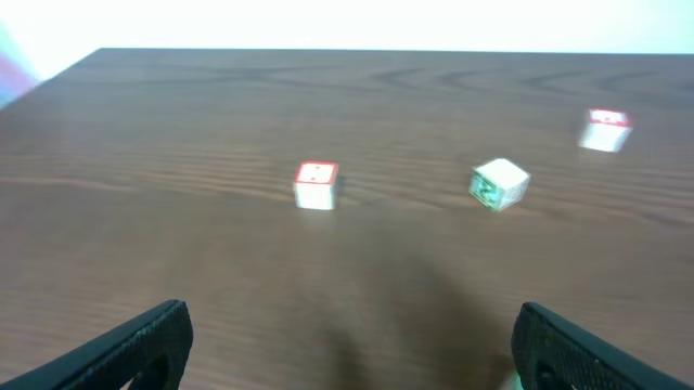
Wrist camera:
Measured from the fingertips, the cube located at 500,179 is nine inches away.
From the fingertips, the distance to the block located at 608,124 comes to fifteen inches.
